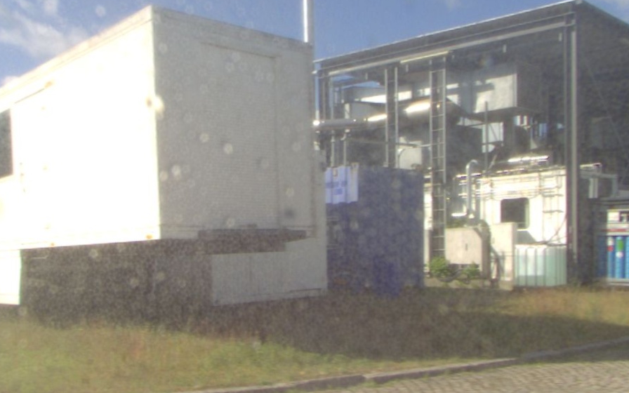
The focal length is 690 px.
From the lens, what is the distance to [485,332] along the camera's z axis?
9337mm

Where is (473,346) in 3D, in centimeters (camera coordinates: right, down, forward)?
(191, 176, 852)

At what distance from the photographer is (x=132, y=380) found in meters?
6.58

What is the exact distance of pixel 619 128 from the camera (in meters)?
30.2

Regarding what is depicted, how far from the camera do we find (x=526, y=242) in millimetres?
19360

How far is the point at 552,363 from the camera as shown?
8078 millimetres

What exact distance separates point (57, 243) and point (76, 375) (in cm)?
299

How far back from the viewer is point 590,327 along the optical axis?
1019 centimetres

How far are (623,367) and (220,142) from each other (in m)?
5.10

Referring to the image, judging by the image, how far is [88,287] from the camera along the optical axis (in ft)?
37.6

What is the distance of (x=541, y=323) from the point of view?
10094 mm

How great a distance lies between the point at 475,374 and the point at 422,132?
49.9ft

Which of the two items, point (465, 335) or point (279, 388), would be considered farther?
point (465, 335)

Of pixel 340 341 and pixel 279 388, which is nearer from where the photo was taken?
pixel 279 388

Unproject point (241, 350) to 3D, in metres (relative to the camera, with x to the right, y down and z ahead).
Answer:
(-0.83, 1.68, 7.69)

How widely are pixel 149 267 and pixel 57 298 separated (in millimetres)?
1752

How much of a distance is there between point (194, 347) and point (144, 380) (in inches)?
42.7

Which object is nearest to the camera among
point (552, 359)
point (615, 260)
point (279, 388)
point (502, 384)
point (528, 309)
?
point (279, 388)

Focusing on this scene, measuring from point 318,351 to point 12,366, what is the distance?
11.2ft

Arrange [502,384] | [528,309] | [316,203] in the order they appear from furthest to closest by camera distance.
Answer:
[528,309] > [316,203] > [502,384]

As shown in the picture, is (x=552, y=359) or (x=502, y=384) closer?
(x=502, y=384)

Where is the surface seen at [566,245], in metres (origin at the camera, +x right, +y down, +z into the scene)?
(6.22, 1.24, 18.09)

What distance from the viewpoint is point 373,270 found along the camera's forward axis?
49.7ft
